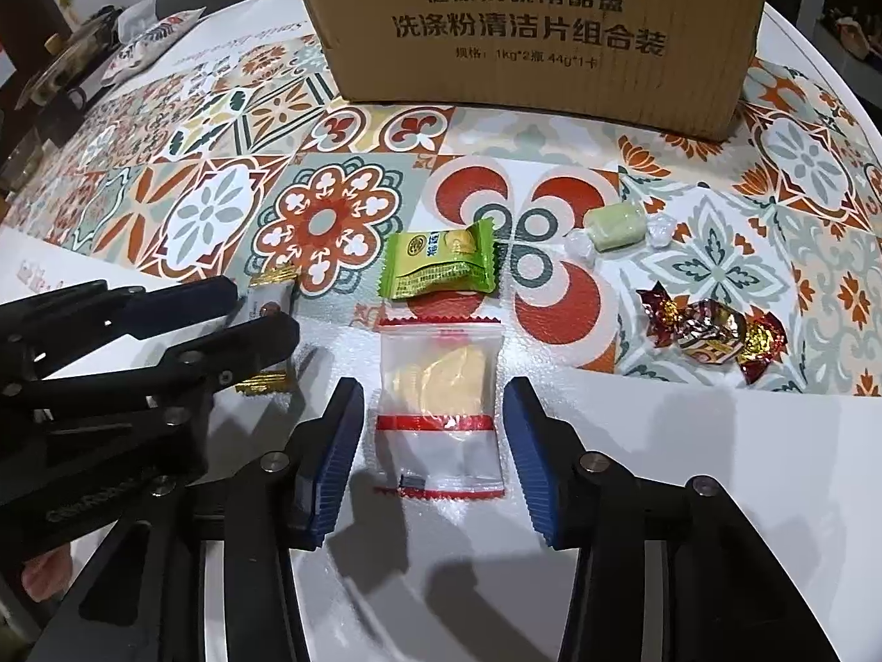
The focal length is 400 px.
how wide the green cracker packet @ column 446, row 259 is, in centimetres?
2.4
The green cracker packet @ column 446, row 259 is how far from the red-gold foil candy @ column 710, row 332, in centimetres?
9.8
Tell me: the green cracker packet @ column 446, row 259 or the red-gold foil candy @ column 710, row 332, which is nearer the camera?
red-gold foil candy
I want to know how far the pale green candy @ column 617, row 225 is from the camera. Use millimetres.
145
